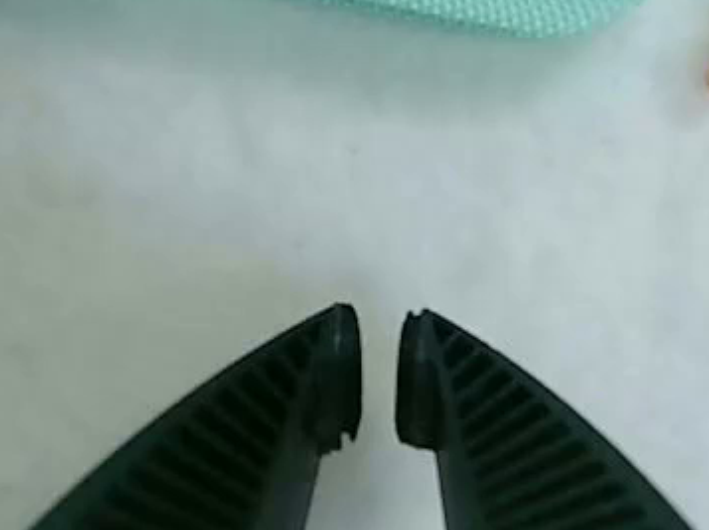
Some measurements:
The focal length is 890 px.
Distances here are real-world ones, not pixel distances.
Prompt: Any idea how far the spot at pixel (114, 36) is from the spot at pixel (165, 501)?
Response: The segment joining the spot at pixel (114, 36) and the spot at pixel (165, 501) has a length of 3.9 inches.

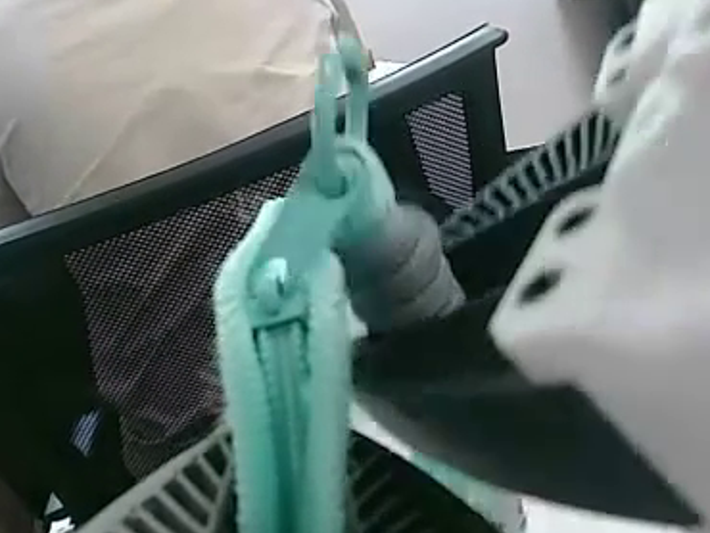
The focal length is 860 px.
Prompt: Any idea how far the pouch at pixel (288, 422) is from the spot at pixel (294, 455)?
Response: The segment joining the pouch at pixel (288, 422) and the spot at pixel (294, 455) has a length of 0.2 inches.

